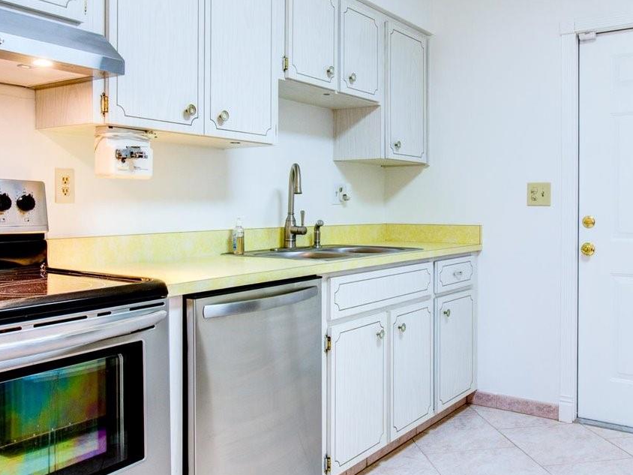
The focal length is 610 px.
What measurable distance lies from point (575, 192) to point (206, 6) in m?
2.08

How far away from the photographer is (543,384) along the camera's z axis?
10.6 feet

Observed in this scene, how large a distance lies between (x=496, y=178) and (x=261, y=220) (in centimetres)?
138

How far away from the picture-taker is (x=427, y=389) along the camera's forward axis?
292 cm

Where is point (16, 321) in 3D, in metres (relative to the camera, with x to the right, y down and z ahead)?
(-0.64, 0.18, 1.32)

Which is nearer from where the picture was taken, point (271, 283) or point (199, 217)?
point (271, 283)

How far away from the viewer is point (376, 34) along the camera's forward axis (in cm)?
310

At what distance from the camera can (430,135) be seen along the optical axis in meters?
3.59

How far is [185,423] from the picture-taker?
1756 millimetres

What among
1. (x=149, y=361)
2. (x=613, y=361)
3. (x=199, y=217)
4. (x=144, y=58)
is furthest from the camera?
(x=613, y=361)

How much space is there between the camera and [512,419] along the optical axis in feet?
10.6

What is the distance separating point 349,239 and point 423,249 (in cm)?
55

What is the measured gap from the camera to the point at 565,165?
3.13 meters

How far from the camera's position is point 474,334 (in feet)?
11.1

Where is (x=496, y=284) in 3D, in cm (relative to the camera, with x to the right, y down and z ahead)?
(100, 26, 338)

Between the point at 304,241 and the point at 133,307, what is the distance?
1575 mm

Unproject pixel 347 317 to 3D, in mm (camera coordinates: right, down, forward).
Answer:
(122, 308, 2372)

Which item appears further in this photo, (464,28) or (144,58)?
(464,28)

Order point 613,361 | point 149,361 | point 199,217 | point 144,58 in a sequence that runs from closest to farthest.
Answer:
point 149,361
point 144,58
point 199,217
point 613,361

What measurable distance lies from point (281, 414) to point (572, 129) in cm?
213

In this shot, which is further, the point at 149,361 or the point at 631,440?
the point at 631,440

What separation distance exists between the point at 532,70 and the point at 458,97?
43 centimetres

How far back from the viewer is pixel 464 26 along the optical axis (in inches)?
136
